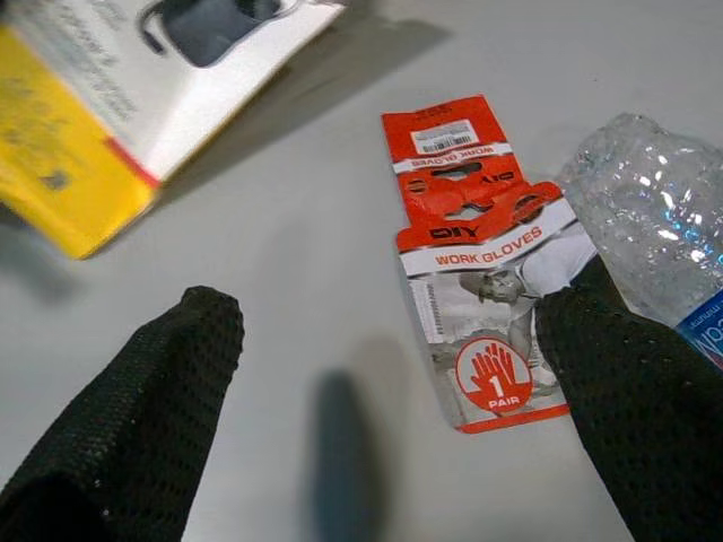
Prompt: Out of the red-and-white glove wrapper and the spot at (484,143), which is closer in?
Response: The red-and-white glove wrapper is closer to the camera.

